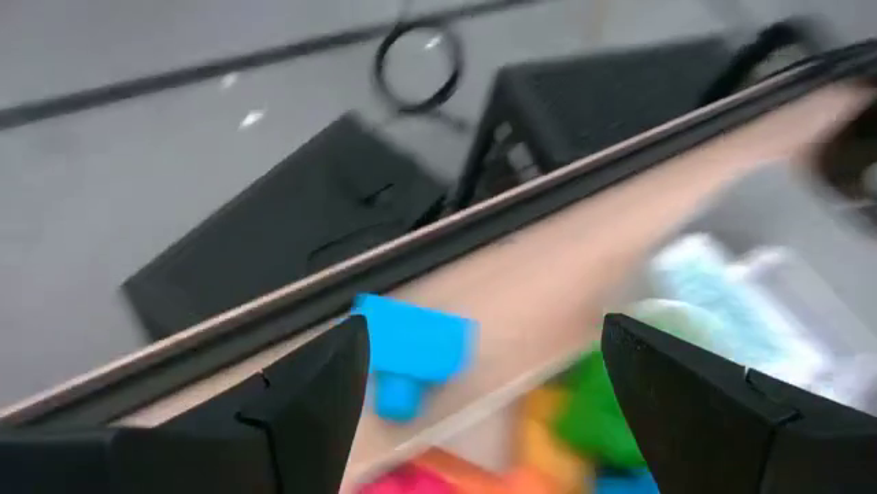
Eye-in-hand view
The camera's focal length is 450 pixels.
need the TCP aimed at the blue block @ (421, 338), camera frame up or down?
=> In image space, the end effector points at the blue block @ (421, 338) after moving down.
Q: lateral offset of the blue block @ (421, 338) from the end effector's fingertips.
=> In the left-right direction, the blue block @ (421, 338) is displaced from the claw by 2.1 cm left.
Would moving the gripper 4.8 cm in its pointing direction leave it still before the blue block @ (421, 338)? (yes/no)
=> yes
